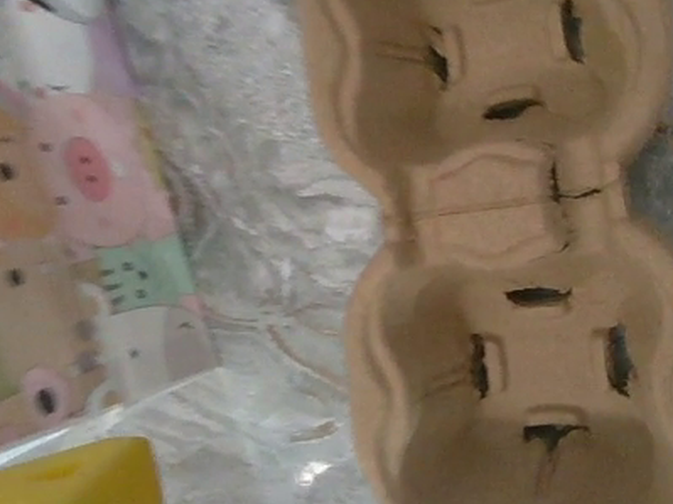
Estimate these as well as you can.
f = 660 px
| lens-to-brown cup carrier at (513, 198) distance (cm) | 17.4 |
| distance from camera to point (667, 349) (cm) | 16.1 |
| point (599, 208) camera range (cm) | 16.9 |
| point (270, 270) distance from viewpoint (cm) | 29.6 |
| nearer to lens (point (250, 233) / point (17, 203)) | point (17, 203) |
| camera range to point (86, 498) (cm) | 8.1 |
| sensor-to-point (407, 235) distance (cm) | 19.8 |
